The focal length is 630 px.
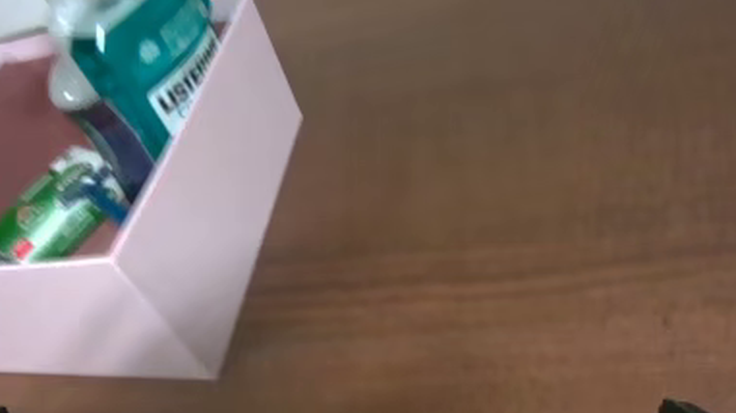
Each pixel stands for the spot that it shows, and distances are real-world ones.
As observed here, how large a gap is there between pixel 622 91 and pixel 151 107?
24.7 centimetres

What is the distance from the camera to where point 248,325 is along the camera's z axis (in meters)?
0.30

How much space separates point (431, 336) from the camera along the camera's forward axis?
0.899ft

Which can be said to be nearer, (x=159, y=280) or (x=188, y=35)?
(x=159, y=280)

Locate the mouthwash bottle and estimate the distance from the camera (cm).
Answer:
[143,41], 27.4 cm

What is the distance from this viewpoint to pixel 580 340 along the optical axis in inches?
10.08

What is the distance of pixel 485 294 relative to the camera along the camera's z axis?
0.28 meters

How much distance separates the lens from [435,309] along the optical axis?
283 millimetres

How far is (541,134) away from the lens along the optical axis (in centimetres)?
34.3

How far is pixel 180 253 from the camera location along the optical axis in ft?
0.87

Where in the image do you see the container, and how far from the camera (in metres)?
(56,321), 0.266 metres

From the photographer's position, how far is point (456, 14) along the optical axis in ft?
1.47

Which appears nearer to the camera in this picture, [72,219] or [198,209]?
[198,209]

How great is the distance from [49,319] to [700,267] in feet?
0.91

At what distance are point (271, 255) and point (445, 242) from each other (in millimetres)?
92

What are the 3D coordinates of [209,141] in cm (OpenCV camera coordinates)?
(-7.5, -3.1, 29.2)

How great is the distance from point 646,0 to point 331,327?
0.933ft

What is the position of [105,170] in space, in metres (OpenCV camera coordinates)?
(-0.165, -0.022, 0.381)

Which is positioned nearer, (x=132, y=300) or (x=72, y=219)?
(x=132, y=300)
